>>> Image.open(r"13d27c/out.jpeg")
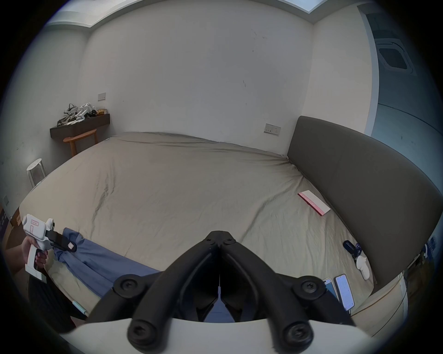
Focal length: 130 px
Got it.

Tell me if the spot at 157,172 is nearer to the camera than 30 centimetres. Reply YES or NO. NO.
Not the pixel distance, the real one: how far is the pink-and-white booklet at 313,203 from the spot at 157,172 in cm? 93.6
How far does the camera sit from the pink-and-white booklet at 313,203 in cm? 65.5
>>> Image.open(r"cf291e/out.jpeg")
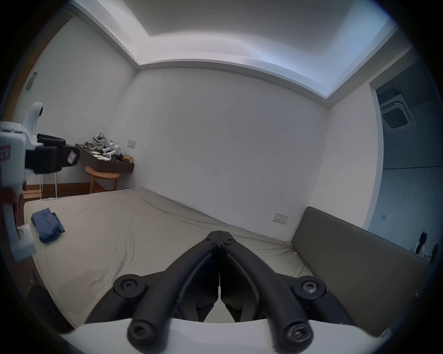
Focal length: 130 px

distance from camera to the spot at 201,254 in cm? 7.3
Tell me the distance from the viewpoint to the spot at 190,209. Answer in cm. 142.4
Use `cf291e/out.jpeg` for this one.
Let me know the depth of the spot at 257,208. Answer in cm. 139.4
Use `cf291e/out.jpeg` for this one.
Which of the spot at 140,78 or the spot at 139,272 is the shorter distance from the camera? spot at 139,272
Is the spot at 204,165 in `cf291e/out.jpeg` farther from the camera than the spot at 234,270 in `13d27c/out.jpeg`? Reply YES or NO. YES.
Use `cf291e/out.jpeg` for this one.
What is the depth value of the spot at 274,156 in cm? 136.9
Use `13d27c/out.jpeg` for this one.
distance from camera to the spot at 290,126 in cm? 124.2
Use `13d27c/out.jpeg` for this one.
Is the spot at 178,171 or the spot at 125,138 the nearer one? spot at 178,171
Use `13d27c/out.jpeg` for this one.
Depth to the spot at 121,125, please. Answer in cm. 124.6
